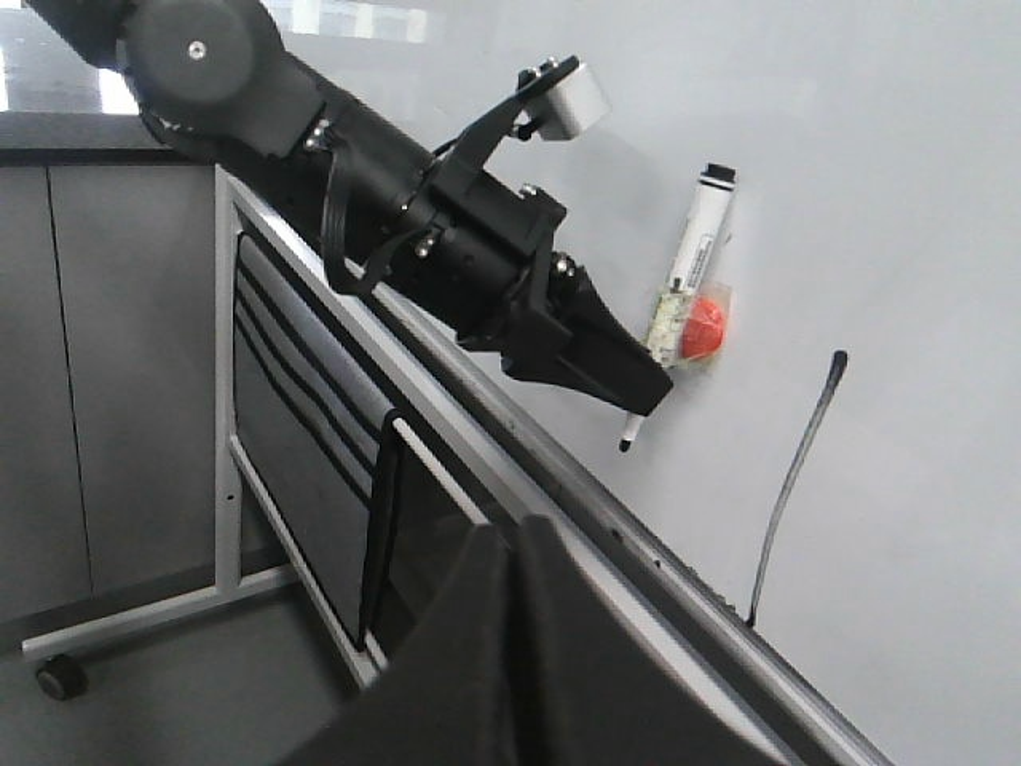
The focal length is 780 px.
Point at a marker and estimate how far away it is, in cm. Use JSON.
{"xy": [713, 190], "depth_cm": 33.9}
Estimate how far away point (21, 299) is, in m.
0.902
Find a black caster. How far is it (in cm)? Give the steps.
Location: (61, 679)
Edges: (51, 658), (71, 698)
Span in the image = √((71 - 51)² + (698 - 658)²) = 45 px
Actual span ≈ 6.6 cm
Depth = focal length × actual span / span in the image = 780 × 6.6 / 45 = 114.4 cm
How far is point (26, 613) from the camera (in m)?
1.114
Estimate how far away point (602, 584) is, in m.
0.448
